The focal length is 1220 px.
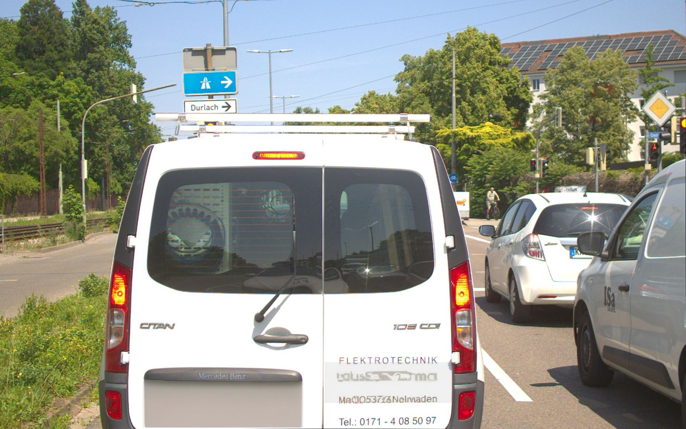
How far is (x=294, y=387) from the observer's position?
520 cm

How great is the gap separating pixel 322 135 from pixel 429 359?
4.89 ft

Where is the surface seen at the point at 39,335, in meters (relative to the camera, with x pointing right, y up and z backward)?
(-2.64, -1.09, -10.73)

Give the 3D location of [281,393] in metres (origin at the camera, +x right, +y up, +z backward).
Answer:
(-0.25, -0.78, -5.22)

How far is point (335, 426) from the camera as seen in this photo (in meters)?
5.23

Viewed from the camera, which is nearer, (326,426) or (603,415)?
(326,426)

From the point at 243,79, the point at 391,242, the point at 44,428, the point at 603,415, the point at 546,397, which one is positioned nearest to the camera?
the point at 391,242

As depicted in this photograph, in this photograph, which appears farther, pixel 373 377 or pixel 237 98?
pixel 237 98

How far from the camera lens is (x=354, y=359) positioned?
17.2 ft

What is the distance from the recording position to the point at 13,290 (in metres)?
20.2

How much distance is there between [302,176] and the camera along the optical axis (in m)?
5.30

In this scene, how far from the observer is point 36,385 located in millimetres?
8040

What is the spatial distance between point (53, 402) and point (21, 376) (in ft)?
1.69

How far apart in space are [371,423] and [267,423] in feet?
1.46

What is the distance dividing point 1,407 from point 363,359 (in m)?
3.13

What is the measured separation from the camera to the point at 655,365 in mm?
7830

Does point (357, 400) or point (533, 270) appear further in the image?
point (533, 270)

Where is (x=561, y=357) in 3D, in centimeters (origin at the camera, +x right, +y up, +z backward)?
(207, -138, -1149)

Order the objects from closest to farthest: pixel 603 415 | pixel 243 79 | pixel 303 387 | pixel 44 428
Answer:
pixel 303 387, pixel 44 428, pixel 603 415, pixel 243 79

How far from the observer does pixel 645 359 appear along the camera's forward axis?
800 cm

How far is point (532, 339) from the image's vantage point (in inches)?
504

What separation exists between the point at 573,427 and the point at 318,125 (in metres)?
3.39

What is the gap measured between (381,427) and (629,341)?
3705 millimetres
